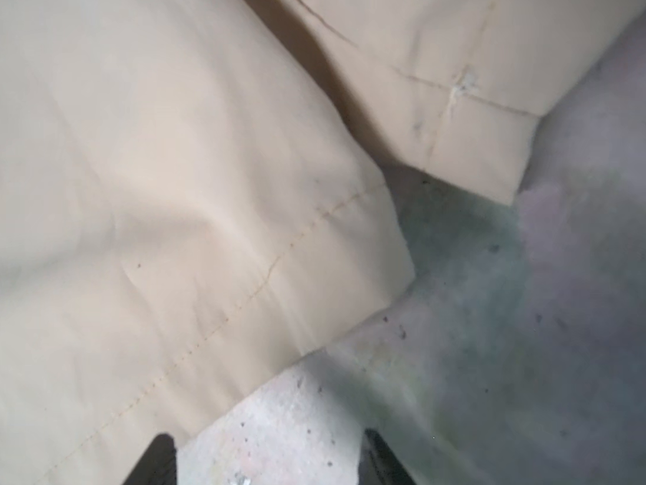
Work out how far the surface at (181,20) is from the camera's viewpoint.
Maybe 10.6 cm.
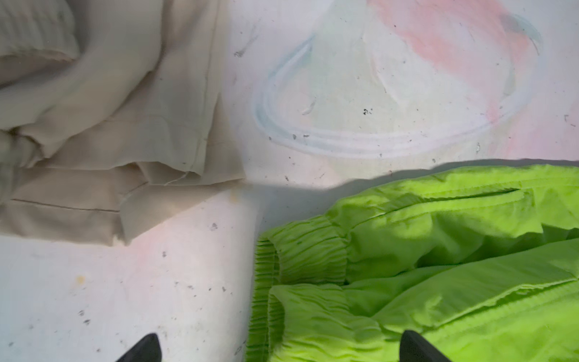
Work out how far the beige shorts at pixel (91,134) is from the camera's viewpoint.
Maybe 13.5 cm.
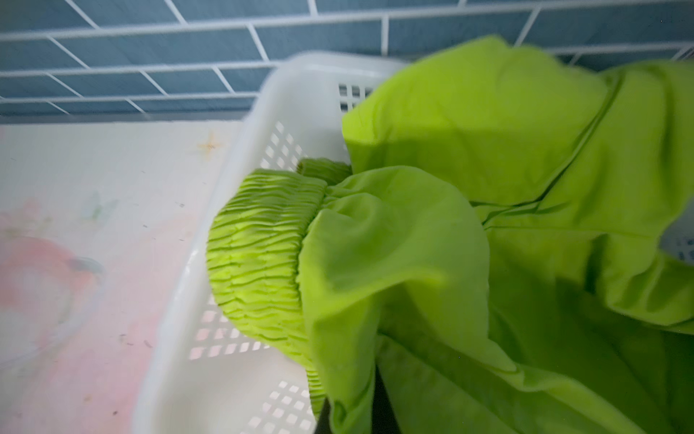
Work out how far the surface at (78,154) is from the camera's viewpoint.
Maybe 31.4 cm.
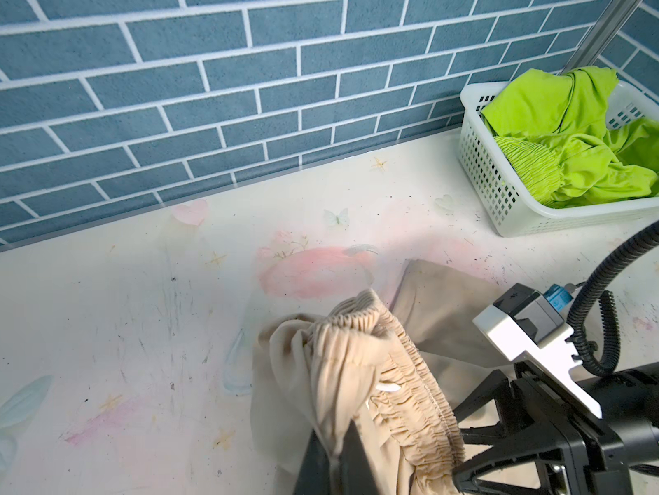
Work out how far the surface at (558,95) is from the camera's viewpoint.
Maybe 50.0 cm.
